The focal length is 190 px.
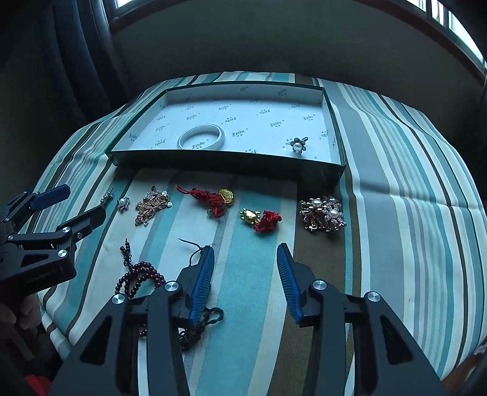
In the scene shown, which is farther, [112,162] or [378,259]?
[112,162]

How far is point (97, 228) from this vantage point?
0.619 ft

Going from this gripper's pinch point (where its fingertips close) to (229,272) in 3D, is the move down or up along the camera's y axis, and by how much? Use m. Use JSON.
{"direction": "down", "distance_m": 0.022}

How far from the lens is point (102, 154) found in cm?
27.9

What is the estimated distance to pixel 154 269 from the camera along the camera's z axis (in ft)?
0.522

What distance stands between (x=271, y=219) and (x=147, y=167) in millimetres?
189

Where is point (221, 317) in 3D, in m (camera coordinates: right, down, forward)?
(-0.020, 0.091, 0.130)

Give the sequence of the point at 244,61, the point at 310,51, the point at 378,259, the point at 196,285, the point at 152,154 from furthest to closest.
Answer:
1. the point at 244,61
2. the point at 310,51
3. the point at 152,154
4. the point at 378,259
5. the point at 196,285

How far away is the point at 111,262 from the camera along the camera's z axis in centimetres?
16.4

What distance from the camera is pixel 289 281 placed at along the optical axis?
8.7 centimetres

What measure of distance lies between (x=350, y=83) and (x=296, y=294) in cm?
84.0

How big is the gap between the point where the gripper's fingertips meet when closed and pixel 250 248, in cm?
3.6

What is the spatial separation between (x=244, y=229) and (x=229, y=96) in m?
0.277

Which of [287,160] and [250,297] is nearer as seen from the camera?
[250,297]

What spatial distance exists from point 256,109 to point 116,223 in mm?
276

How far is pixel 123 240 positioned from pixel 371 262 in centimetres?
26.2

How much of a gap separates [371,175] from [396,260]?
0.364 ft

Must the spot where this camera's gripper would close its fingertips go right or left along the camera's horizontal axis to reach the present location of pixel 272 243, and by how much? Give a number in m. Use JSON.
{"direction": "right", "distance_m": 0.023}

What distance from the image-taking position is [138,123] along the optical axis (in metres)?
0.282

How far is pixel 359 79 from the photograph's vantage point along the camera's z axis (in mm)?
536

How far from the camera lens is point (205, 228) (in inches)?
7.05

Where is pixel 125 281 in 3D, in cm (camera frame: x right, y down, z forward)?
(-11.7, 7.5, 14.4)

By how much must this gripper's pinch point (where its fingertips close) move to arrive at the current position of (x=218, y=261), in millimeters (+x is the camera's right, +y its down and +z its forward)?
(-25, 15, 31)

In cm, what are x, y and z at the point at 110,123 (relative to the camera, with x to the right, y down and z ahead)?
(-34.7, -21.0, 35.4)

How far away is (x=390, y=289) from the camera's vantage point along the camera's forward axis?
124mm

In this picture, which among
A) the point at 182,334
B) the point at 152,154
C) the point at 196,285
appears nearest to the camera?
the point at 196,285

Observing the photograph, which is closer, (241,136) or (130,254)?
(130,254)
